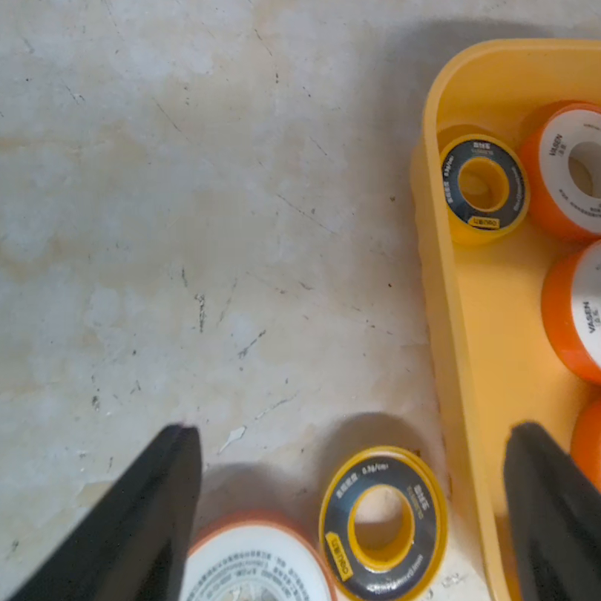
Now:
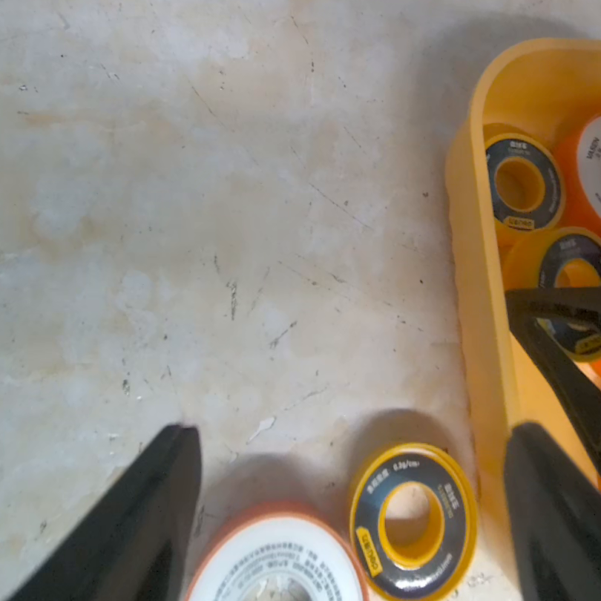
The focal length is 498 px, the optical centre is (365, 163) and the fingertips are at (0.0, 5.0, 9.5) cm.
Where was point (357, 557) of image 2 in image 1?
[326, 562]
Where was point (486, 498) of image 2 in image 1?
[457, 498]
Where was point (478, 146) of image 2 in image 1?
[433, 149]
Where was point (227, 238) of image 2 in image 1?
[194, 251]
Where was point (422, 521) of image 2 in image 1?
[394, 523]
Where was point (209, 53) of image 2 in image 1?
[173, 69]
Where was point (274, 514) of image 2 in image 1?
[244, 523]
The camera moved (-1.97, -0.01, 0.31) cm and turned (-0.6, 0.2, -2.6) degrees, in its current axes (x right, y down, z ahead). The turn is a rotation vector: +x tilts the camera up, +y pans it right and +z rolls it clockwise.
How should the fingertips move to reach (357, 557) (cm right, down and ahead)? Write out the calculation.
Same point in image 1: (326, 562)
Lens distortion: small
With the camera's turn undone = (326, 562) rotated by (0.6, -0.2, 2.6) degrees = (307, 551)
Parallax in x = 307 - 357 = -50 px
Pixels from centre = 307 - 365 = -58 px
Depth = (focal length * move right - pixels from centre * move ahead) / parallax = (498 * (-1.97) - (-58) * 0.31) / (-50) = (-981.06 - (-17.98)) / (-50) = -963.08 / (-50) = 19.3 cm
Right of the camera ~ -0.3 cm
Down from the camera ~ 14.3 cm
From the fingertips = (right, down, depth) - fingertips = (-0.3, 14.3, 19.3) - (0.0, 5.0, 9.5) = (-0.3, 9.3, 9.8) cm
If I closed now, would that point be between the fingertips? no
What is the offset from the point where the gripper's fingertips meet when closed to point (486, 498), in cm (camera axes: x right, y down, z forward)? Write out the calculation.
Same point in image 1: (457, 498)
Lens distortion: small
With the camera's turn undone = (457, 498) rotated by (0.6, -0.2, 2.6) degrees = (440, 494)
Parallax in x = 440 - 486 = -46 px
Pixels from centre = 440 - 365 = 75 px
Depth = (focal length * move right - pixels from centre * move ahead) / parallax = (498 * (-1.97) - 75 * 0.31) / (-46) = (-981.06 - 23.25) / (-46) = -1004.31 / (-46) = 21.8 cm
Right of the camera ~ 5.3 cm
Down from the camera ~ 13.8 cm
From the fingertips = (right, down, depth) - fingertips = (5.3, 13.8, 21.8) - (0.0, 5.0, 9.5) = (5.3, 8.8, 12.3) cm
If I closed now, would that point be between the fingertips? no
